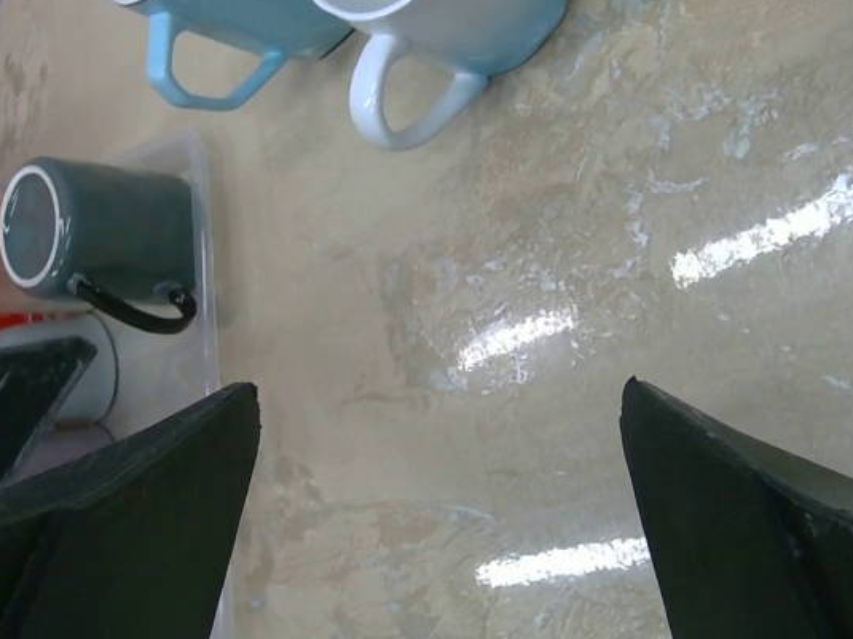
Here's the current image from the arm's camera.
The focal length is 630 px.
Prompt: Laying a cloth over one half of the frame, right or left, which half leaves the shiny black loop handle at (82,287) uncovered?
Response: Right.

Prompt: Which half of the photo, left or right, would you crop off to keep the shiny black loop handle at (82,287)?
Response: Right.

